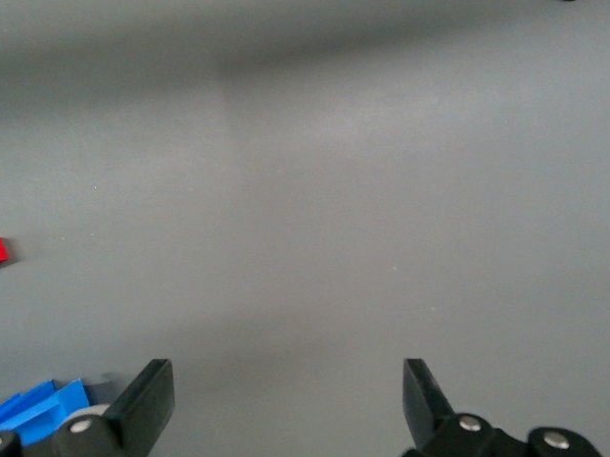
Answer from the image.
nearer to lens (pixel (373, 192) / pixel (490, 454)) ... pixel (490, 454)
true distance pixel (373, 192) to pixel (190, 306) ... 32.3 centimeters
pixel (269, 176) z-depth ... 57.4 centimeters
est. distance pixel (34, 163) to pixel (490, 454) ... 67.3 centimeters
range pixel (269, 176) to pixel (182, 213) ... 13.9 centimeters
pixel (190, 306) distance to camera ... 59.9 centimeters
pixel (381, 102) distance from lens ... 56.0 centimeters
